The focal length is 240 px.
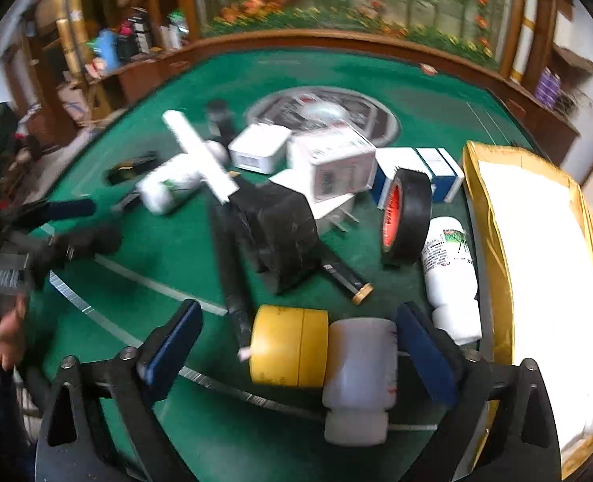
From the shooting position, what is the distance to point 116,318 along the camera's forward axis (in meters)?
0.140

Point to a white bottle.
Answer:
(451, 272)

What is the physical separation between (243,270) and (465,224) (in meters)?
0.182

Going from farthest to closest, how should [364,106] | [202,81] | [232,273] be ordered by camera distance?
[202,81]
[364,106]
[232,273]

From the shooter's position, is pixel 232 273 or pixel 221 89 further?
pixel 221 89

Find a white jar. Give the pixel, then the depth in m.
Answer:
(360,369), 0.095 m

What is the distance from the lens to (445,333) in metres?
0.080

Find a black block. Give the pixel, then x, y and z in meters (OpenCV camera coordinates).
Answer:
(282, 236), at (-0.007, -0.002, 0.123)

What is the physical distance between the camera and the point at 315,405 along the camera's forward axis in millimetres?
111

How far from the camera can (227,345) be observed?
132mm

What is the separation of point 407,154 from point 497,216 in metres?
0.091

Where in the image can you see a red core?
(393, 215)

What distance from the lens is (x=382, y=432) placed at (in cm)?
8.0

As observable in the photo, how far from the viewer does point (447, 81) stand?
1.347 feet

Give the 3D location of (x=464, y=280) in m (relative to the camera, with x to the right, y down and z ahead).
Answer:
(0.095, 0.023, 0.115)

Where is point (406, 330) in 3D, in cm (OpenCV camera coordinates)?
(5.1, 4.1, 10.0)

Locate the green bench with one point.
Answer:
[191, 447]

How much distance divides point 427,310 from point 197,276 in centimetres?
15.4

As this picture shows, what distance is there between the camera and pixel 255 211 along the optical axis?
12.1 cm

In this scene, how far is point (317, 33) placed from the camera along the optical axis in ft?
2.851

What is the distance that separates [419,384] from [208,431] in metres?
0.124

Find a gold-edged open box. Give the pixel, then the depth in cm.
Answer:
(481, 224), 14.0 cm

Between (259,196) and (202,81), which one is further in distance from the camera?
(202,81)
